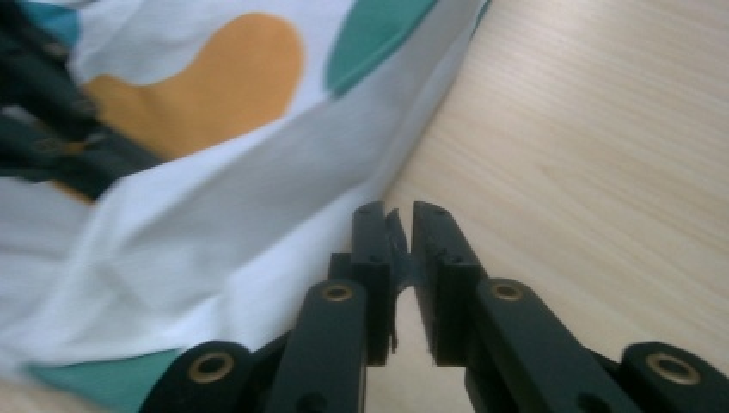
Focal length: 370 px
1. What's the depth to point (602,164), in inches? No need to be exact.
Depth: 8 in.
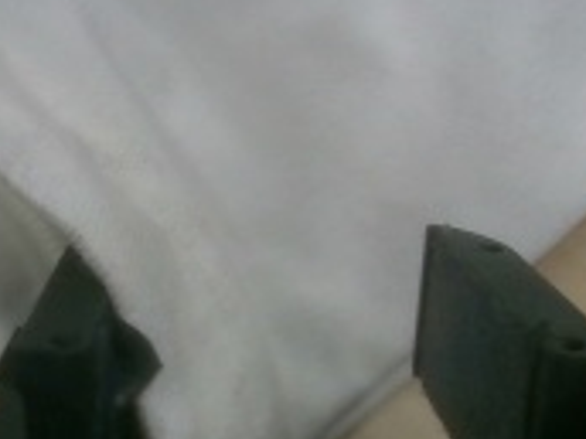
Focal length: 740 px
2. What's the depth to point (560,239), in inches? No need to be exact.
Depth: 6 in.
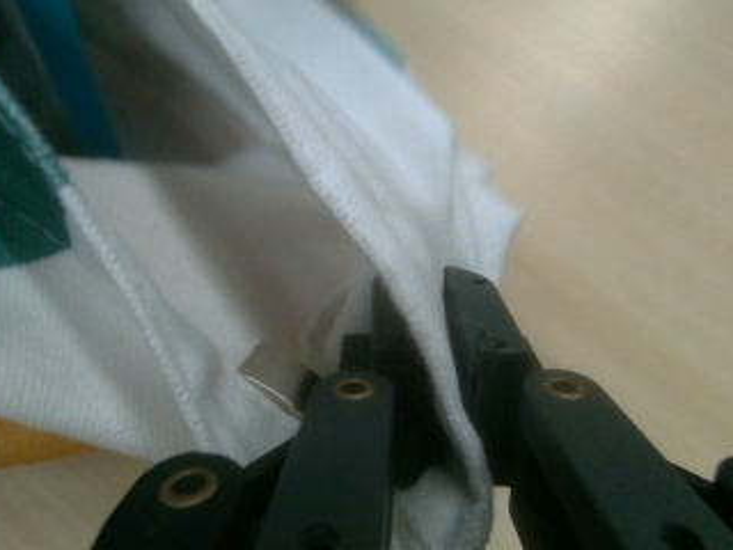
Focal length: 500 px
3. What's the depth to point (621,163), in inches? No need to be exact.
Depth: 9 in.
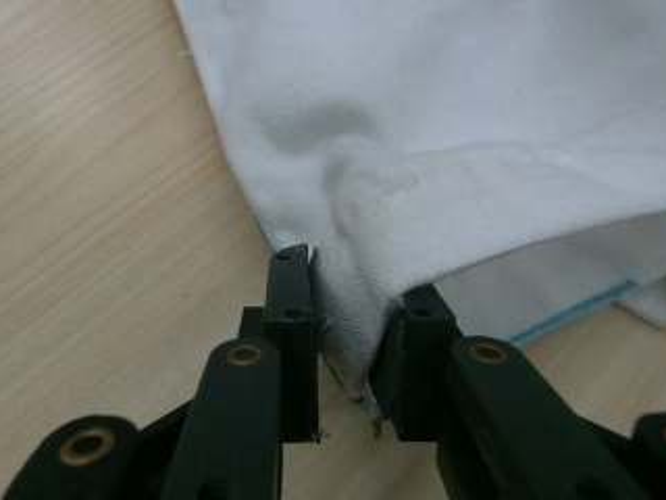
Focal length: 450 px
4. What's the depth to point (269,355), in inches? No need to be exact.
Depth: 3 in.
